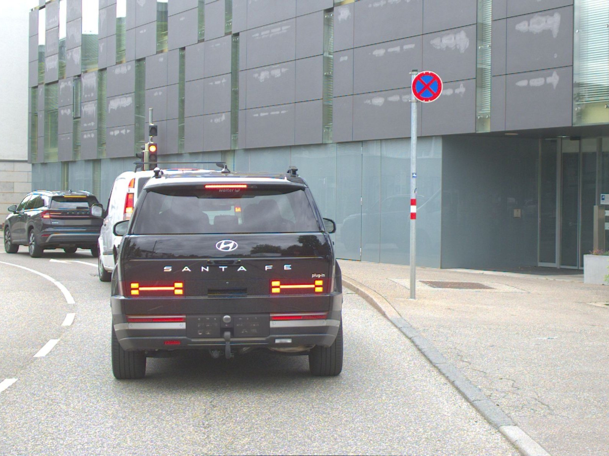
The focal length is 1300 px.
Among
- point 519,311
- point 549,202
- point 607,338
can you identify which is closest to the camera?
point 607,338

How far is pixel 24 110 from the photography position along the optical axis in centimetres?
6141

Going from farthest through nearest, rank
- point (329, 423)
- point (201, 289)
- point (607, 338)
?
point (607, 338), point (201, 289), point (329, 423)

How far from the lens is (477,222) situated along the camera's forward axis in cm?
2727

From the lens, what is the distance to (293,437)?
27.3ft

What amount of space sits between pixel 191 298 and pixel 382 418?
1793 millimetres

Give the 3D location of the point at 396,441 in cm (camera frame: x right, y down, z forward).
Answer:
(58, 134, 819)

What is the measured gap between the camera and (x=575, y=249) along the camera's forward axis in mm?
28294

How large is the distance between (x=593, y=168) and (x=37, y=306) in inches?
530

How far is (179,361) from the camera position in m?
10.5

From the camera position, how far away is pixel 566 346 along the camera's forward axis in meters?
12.8

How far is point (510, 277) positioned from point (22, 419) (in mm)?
15865

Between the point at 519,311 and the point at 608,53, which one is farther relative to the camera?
the point at 608,53

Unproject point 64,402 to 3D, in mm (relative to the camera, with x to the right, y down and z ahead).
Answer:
(-1786, 1290, 9700)

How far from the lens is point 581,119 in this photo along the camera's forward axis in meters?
23.1

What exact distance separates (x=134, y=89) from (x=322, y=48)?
1420cm

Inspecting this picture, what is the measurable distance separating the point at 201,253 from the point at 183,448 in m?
2.11

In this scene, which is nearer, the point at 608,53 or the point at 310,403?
the point at 310,403

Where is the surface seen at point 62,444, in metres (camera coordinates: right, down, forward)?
(-1.51, 1.34, 8.15)

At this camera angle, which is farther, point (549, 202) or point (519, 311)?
point (549, 202)

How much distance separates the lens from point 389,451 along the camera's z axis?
25.8 feet

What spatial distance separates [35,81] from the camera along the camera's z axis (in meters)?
61.6

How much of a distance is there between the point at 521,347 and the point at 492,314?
11.2 ft
